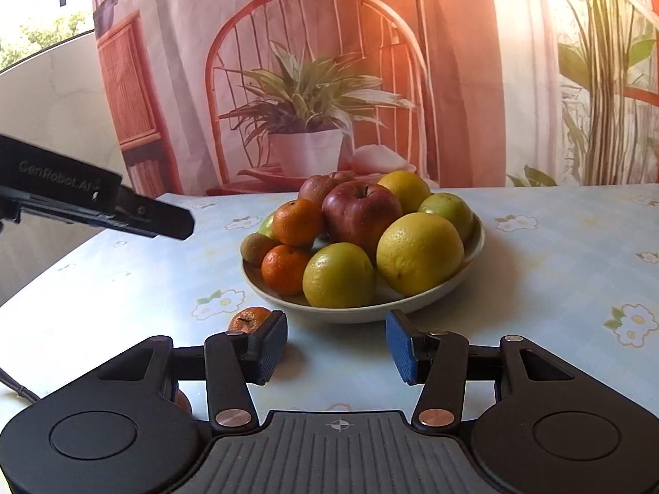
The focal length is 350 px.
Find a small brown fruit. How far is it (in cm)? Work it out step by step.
Pixel: (255, 245)
Opposite edges: (245, 260), (266, 236)
Span in pixels = √((266 - 245)² + (260 - 236)²) = 32 px
True span ≈ 2.5 cm
Depth = focal length × true span / span in pixels = 350 × 2.5 / 32 = 27.3 cm
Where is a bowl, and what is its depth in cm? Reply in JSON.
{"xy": [317, 314], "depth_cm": 20.1}
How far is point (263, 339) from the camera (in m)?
0.108
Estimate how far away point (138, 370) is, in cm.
7.2
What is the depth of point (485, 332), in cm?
19.2
